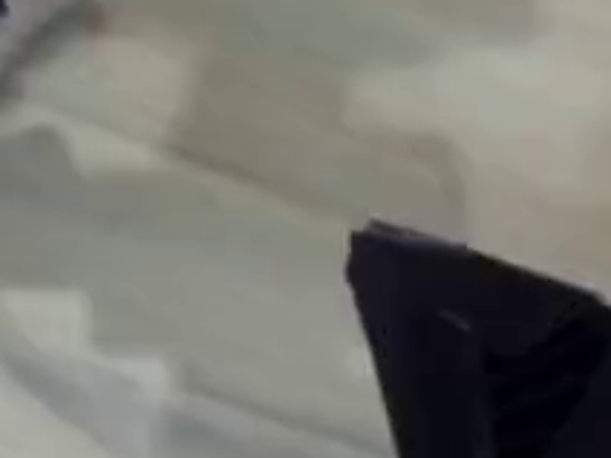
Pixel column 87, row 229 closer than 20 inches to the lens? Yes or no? yes
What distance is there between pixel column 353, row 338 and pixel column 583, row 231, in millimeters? 102
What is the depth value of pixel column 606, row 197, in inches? 18.0
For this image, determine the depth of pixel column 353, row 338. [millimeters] 450
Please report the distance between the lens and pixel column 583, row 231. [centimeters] 45.9
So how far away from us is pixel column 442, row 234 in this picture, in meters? 0.448
